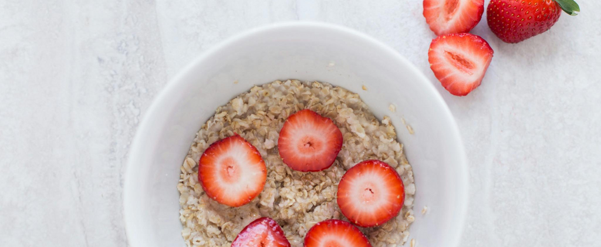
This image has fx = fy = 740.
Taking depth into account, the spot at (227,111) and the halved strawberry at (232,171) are 27 millimetres apart.
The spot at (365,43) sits 294 millimetres from the camera.
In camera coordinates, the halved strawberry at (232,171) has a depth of 323 millimetres.
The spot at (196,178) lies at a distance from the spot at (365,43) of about 96 millimetres.
